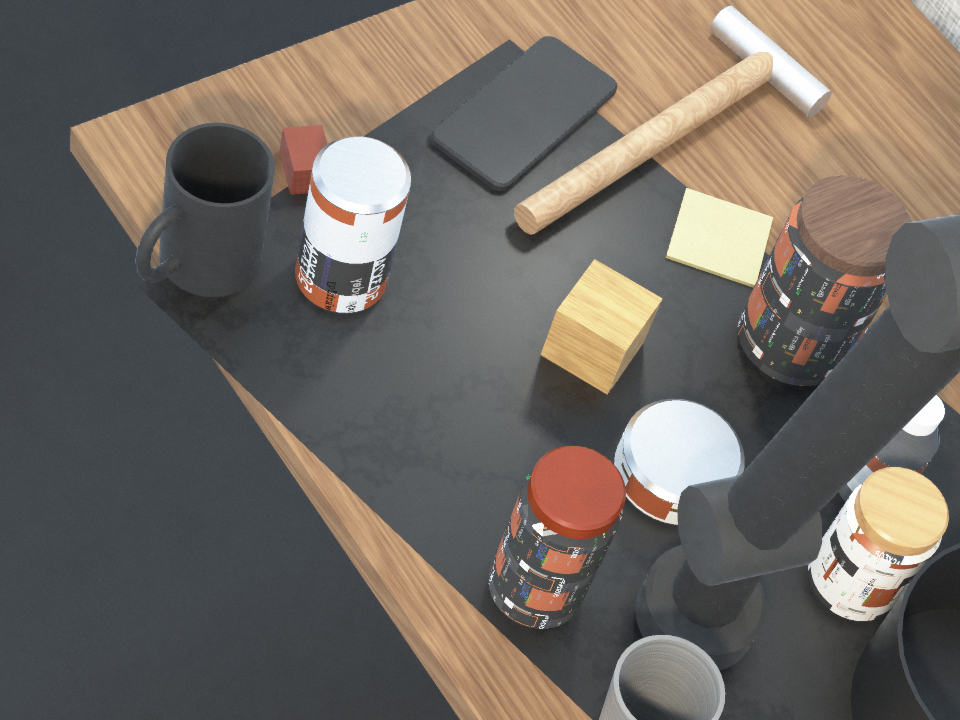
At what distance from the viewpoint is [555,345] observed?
139.4 centimetres

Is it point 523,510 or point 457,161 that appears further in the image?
point 457,161

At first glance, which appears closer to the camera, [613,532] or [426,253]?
[613,532]

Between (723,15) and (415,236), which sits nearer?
(415,236)

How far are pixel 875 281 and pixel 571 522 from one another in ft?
0.985

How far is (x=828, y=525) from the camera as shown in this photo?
137.4 cm

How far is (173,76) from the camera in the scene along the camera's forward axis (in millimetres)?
2583

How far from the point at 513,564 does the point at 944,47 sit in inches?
26.85

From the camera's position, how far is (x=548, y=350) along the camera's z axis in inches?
55.22

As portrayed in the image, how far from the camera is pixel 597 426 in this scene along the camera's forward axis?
1386mm

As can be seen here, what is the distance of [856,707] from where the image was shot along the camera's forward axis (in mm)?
1287

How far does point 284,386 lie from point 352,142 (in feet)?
0.567

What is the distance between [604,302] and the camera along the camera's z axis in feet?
4.518

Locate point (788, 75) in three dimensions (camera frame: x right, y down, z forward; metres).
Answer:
(0.245, -0.226, 1.578)

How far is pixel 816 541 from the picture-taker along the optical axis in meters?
1.193

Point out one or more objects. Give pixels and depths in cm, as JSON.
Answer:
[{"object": "jar", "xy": [878, 543], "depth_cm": 125.7}]

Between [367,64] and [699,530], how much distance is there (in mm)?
522

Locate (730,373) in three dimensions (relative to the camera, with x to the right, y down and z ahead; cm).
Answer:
(18.0, 1.0, 143.2)
